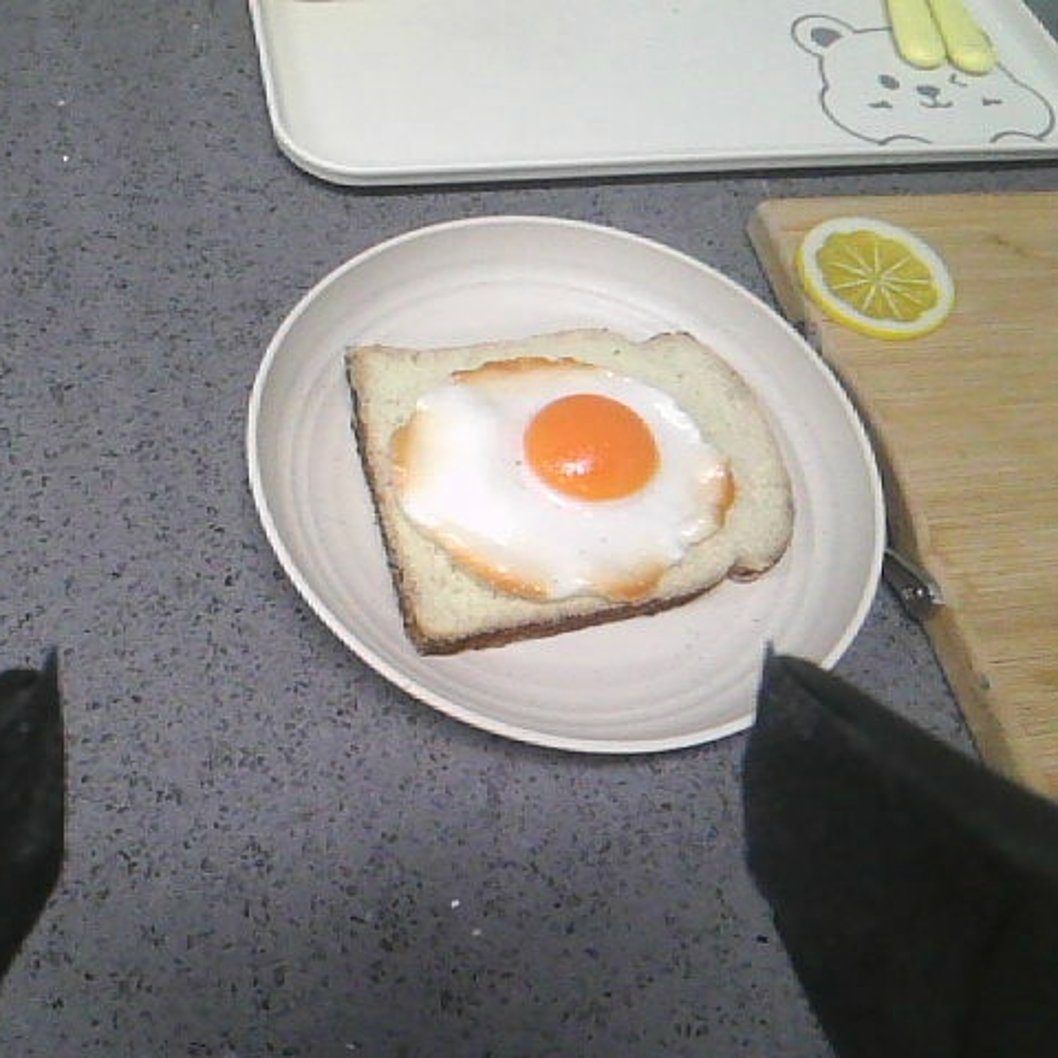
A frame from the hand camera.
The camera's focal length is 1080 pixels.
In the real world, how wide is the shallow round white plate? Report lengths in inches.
7.6in
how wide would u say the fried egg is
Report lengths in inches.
4.2in
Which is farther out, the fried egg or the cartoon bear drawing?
the cartoon bear drawing
